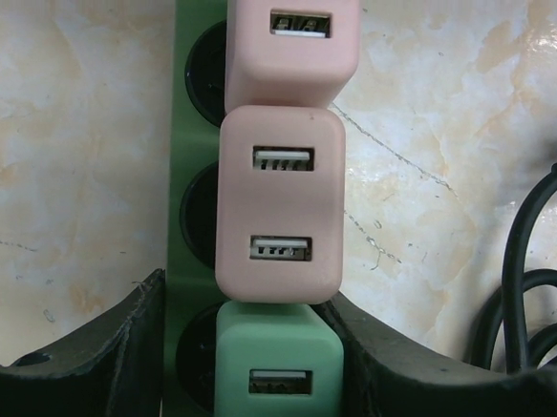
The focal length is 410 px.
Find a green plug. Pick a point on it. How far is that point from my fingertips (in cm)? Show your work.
Where the fingertips would meet: pixel (238, 282), depth ≈ 14.9 cm
Green plug: pixel (278, 383), depth ≈ 8.1 cm
Ahead = object depth − fingertip depth = 8.1 − 14.9 = -6.8 cm
Right of the fingertips ≈ 0.8 cm
Down from the fingertips ≈ 1.1 cm
Total distance = √(ahead² + right² + down²) = √((-6.8)² + 0.8² + 1.1²) = 6.9 cm
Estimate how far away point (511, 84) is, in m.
0.19
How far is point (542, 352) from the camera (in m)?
0.16
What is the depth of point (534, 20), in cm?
19.3
